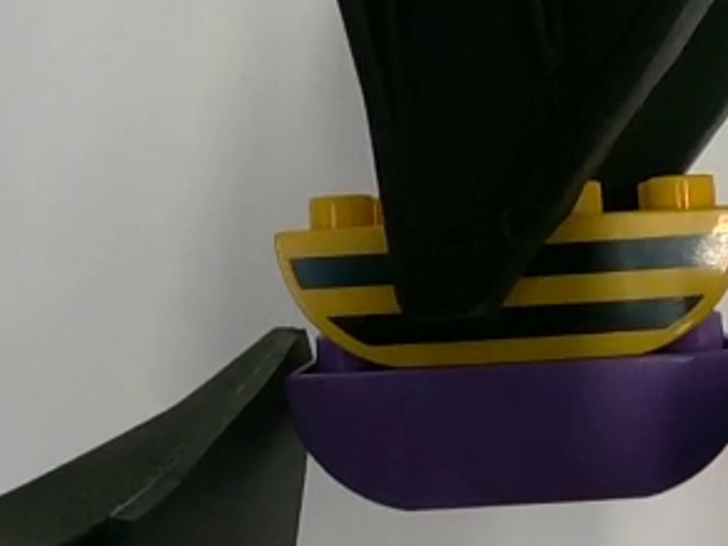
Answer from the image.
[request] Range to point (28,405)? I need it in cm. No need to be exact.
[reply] roughly 32 centimeters
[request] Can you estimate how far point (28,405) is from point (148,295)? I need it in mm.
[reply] roughly 47 millimeters
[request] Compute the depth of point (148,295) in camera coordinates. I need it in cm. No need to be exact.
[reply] roughly 33 centimeters
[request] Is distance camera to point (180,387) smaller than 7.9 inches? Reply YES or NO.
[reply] NO
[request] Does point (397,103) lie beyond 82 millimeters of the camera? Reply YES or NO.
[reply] YES
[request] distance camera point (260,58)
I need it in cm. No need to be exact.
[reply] roughly 34 centimeters
